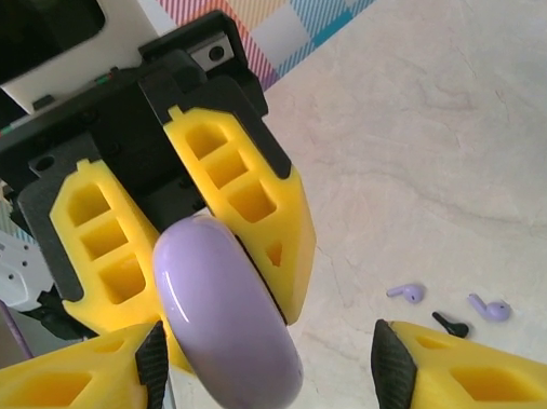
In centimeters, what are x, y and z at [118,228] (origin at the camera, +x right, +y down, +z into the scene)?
(-4.1, 0.6, 11.1)

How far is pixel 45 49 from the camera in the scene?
107 millimetres

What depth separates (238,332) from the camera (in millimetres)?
85

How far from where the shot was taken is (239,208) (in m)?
0.112

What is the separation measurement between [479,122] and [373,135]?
0.123 m

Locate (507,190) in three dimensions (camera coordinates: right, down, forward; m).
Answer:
(0.222, -0.014, 0.407)

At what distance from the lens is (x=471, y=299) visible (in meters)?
0.366

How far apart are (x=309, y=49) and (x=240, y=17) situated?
5.97 inches

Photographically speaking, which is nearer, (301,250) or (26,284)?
(301,250)

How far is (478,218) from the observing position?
1.335ft

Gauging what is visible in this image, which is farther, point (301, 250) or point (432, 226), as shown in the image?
point (432, 226)

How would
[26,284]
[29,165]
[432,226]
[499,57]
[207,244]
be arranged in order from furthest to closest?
[499,57] → [26,284] → [432,226] → [29,165] → [207,244]

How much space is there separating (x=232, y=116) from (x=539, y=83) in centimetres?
45.6

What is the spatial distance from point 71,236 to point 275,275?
5.3 centimetres

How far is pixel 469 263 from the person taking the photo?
38.8 centimetres

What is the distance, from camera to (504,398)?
71 mm

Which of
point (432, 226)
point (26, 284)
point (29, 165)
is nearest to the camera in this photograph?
point (29, 165)

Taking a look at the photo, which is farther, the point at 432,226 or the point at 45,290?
the point at 45,290

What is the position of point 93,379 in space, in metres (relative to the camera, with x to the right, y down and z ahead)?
(-0.028, 0.027, 0.067)

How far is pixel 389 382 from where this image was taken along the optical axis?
0.084 meters

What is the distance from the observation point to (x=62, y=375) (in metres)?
0.069

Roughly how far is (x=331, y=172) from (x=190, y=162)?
440mm

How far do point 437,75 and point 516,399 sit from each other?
21.10 inches
